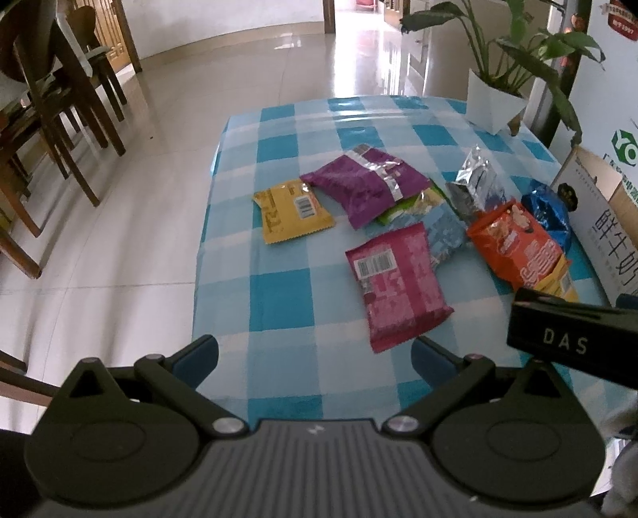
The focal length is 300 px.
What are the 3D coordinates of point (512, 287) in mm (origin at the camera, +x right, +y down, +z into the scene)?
(184, 19, 235)

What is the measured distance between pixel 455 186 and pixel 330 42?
7.198ft

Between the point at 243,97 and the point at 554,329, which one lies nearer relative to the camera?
the point at 554,329

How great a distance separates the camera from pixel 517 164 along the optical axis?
348mm

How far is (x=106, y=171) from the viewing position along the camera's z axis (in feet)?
3.06

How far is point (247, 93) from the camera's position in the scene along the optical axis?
1185mm

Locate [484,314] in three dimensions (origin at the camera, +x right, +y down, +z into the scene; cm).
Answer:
(14.4, 4.1, 22.4)

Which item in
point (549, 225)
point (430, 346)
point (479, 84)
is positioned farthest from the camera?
point (479, 84)

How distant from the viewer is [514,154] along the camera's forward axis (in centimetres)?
36.4

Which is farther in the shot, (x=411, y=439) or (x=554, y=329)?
(x=554, y=329)

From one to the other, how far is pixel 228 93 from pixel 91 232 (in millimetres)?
918

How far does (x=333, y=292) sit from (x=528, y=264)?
6.97 inches

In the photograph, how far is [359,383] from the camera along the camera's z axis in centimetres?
20.5

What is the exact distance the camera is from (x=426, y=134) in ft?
1.23

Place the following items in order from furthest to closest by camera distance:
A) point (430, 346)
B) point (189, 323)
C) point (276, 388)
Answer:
point (189, 323) > point (276, 388) > point (430, 346)

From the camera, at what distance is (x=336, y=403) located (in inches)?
7.79

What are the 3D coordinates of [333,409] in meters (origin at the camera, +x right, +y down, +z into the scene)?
(0.012, 0.103, 0.195)

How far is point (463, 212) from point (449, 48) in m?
0.89

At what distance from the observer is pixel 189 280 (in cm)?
62.4

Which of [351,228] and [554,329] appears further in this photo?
[351,228]

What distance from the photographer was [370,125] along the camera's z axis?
389 millimetres

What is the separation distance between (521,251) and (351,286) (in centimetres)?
15.8

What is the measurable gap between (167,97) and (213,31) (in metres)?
1.18
